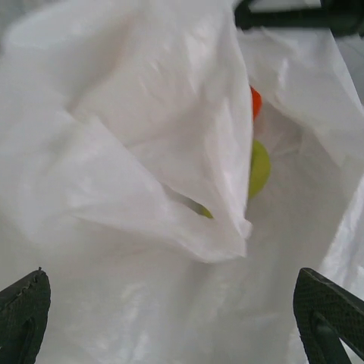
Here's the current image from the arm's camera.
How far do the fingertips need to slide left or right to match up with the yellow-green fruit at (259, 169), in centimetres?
8.1 cm right
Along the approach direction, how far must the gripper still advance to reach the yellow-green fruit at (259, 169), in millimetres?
177 mm
